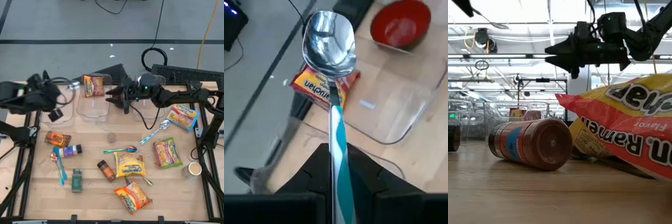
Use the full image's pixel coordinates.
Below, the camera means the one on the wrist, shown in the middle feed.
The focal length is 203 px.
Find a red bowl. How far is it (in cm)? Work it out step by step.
Position in the image: (400, 22)
Edges: (371, 24), (429, 24)
Apparent span = 429 - 371 = 58 px
Physical span ≈ 11.1 cm
Depth = focal length * physical span / apparent span = 203 * 11.1 / 58 = 38.8 cm
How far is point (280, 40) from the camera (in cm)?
182.3
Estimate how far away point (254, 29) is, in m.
2.059
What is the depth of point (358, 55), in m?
0.494
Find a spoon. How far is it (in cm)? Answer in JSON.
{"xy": [330, 50], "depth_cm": 13.1}
